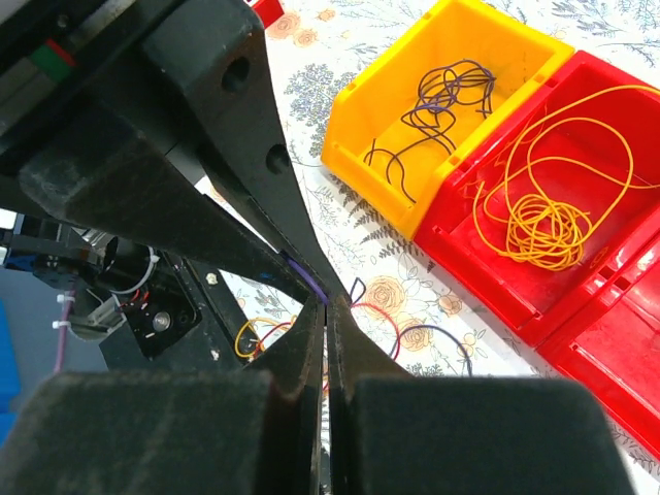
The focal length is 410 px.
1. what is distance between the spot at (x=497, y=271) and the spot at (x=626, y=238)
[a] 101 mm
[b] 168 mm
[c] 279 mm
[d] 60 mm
[a]
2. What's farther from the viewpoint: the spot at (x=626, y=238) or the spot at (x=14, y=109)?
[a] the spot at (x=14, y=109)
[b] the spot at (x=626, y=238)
[b]
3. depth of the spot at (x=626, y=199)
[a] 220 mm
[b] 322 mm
[b]
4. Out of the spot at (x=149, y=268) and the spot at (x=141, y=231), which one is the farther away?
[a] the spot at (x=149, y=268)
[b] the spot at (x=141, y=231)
[a]
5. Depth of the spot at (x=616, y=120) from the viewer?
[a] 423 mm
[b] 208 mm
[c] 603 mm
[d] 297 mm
[d]
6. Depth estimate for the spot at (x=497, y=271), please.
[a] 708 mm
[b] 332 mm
[b]
